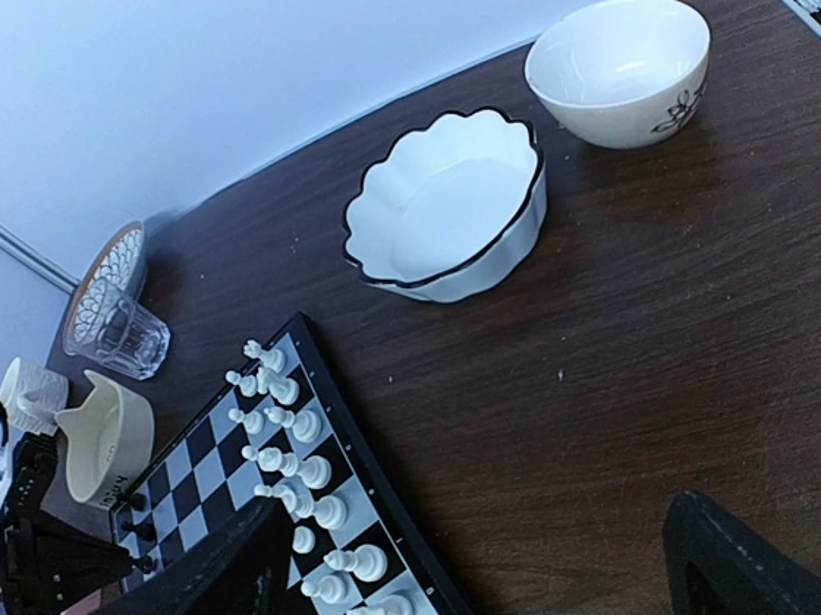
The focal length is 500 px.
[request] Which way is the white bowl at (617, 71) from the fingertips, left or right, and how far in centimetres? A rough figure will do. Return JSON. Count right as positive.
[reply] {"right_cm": 10}
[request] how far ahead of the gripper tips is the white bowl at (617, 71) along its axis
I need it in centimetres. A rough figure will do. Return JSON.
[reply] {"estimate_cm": 28}
